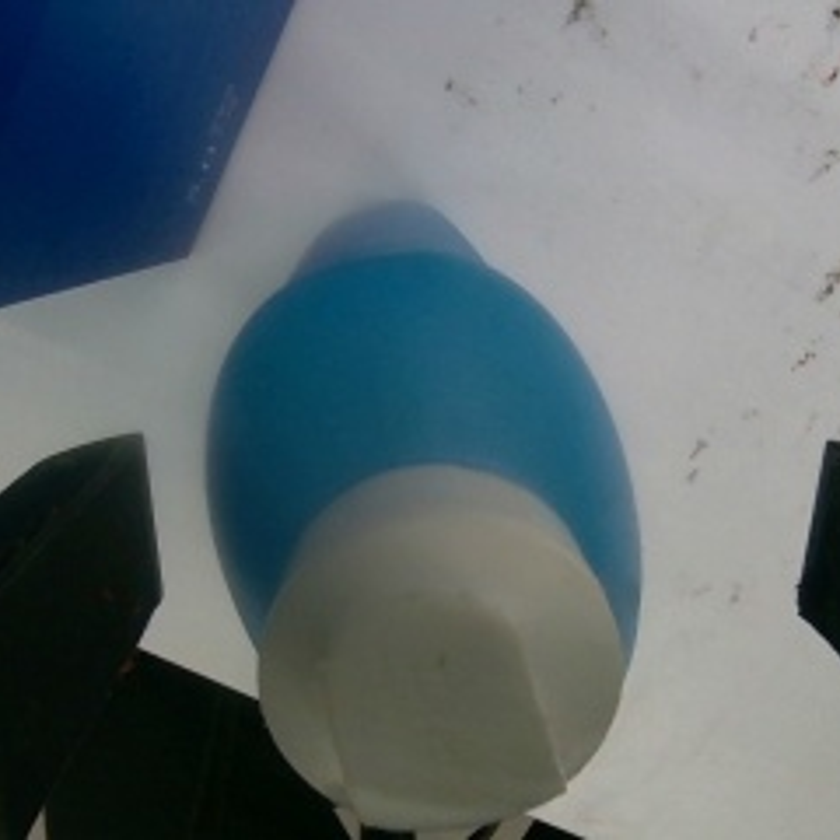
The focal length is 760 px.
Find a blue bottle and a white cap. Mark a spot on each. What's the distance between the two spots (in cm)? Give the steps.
Blue bottle: at (425, 530), depth ≈ 6.3 cm
White cap: at (442, 652), depth ≈ 5.6 cm
Gap across the image ≈ 0.8 cm
Depth gap = 6.3 - 5.6 = 0.7 cm
Total distance = sqrt(gap across the image^2 + depth gap^2) = sqrt(0.8^2 + 0.7^2) = 1.1 cm
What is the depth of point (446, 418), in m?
0.08
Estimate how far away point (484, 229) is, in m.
0.24
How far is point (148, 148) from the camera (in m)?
0.16
